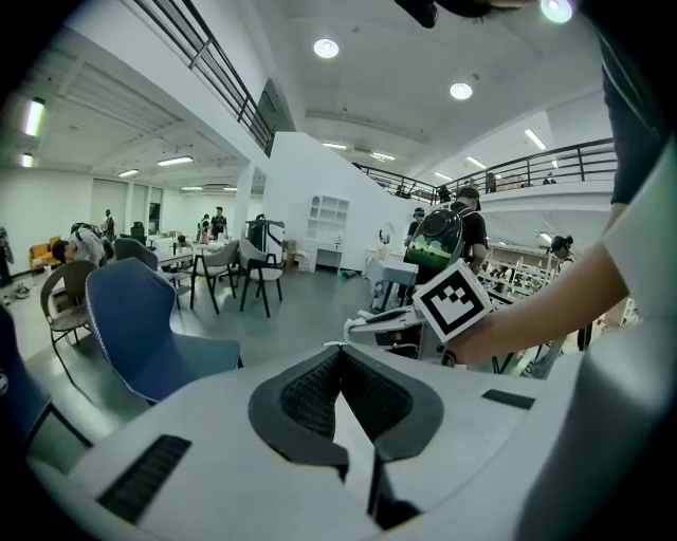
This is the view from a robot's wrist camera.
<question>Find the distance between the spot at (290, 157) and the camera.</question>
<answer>4.42 metres</answer>
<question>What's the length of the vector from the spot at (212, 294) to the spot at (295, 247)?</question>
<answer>3.35 metres</answer>
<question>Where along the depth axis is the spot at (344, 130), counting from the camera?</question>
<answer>6.99 metres</answer>
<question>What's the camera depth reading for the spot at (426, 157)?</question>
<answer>7.43 metres</answer>
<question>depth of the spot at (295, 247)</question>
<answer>4.76 metres</answer>
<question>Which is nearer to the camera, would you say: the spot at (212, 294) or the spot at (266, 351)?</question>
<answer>The spot at (266, 351)</answer>
